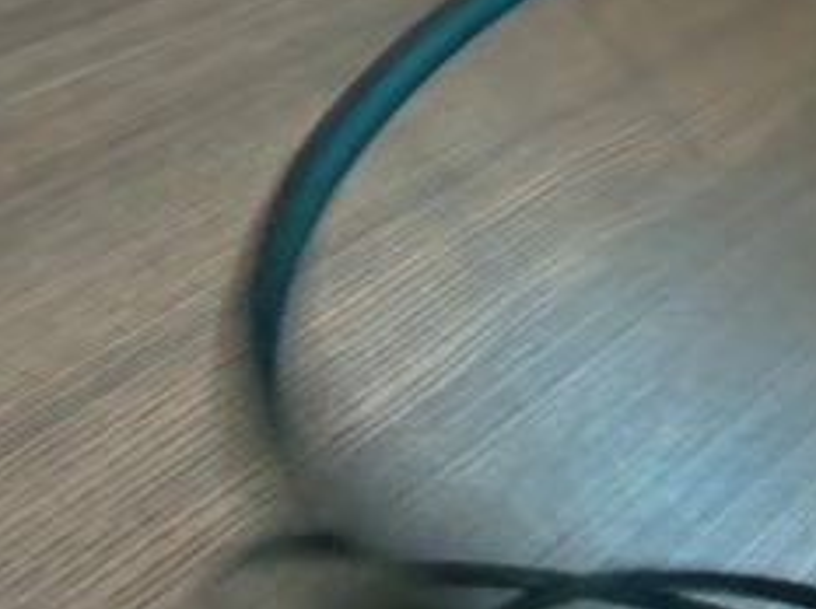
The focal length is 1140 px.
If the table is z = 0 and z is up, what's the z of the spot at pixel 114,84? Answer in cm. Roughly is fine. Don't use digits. zero centimetres
